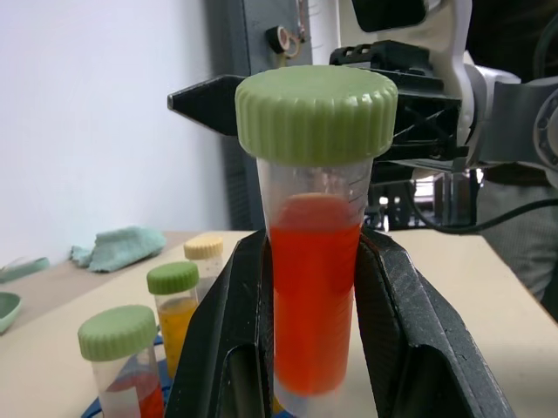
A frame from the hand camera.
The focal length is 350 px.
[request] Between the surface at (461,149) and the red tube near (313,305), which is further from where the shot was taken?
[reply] The surface at (461,149), by depth.
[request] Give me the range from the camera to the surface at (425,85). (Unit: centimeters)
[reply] The depth is 13.8 cm.
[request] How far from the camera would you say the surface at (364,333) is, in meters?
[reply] About 0.083 m.
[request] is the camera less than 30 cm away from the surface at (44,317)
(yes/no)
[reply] no
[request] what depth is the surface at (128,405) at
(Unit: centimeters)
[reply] It's 15.6 cm away.
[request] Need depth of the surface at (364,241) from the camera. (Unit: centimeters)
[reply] It's roughly 8.6 cm from the lens.
